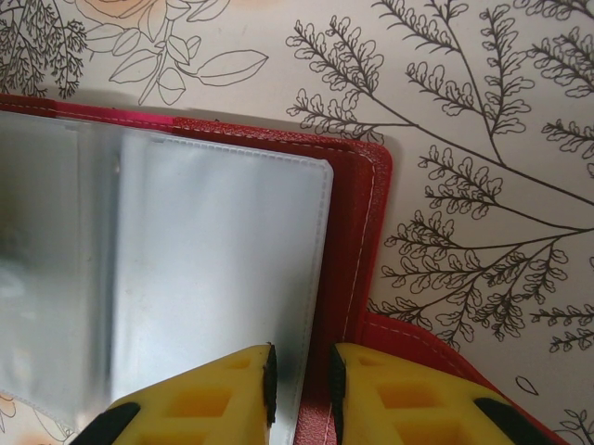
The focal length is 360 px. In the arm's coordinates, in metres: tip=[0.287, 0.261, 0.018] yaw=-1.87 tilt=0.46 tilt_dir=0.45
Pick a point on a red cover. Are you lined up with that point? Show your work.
Red cover: at (362, 164)
Going straight down, the gripper lands at: (304, 360)
Error right in the picture ≈ 0.015 m
Error up in the picture ≈ 0.050 m
Picture right, in the arm's axes = (cos(yaw), sin(yaw)) = (cos(-1.87), sin(-1.87)) = (-0.295, -0.956)
Picture up, in the arm's axes = (-sin(yaw), cos(yaw)) = (0.956, -0.295)
Move = error right * picture right + error up * picture up = 0.015 * (-0.295, -0.956) + 0.050 * (0.956, -0.295) = (0.043, -0.029) m
Target = tip + move = (0.287, 0.261) + (0.043, -0.029) = (0.330, 0.232) m
Distance to move = sqrt(0.043^2 + (-0.029)^2) = 0.052 m
Lined up (within 0.02 m)? 0.052 >= 0.02, so no
